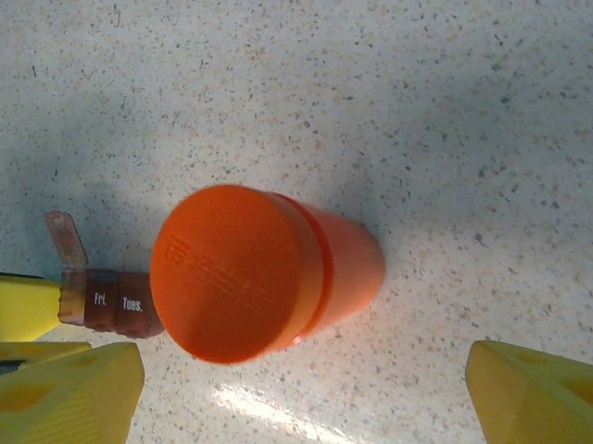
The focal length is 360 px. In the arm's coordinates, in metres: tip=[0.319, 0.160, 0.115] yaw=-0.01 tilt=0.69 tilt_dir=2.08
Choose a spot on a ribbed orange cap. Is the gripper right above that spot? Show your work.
Ribbed orange cap: pixel (246, 273)
Going straight down, the gripper lands at: (378, 314)
Gap right in the image ~ -0.013 m
Gap up in the image ~ 0.022 m
Image right, in the arm's axes = (cos(yaw), sin(yaw)) = (cos(-0.01), sin(-0.01)) = (1.000, -0.010)
Image up, in the arm's axes = (-sin(yaw), cos(yaw)) = (0.010, 1.000)
Move = gap right * image right + gap up * image up = -0.013 * (1.000, -0.010) + 0.022 * (0.010, 1.000) = (-0.013, 0.022) m
Target = tip + move = (0.319, 0.160) + (-0.013, 0.022) = (0.306, 0.182) m
Length of the move = sqrt((-0.013)**2 + 0.022**2) = 0.026 m
Lined up (within 0.02 m)? 0.026 >= 0.02, so no
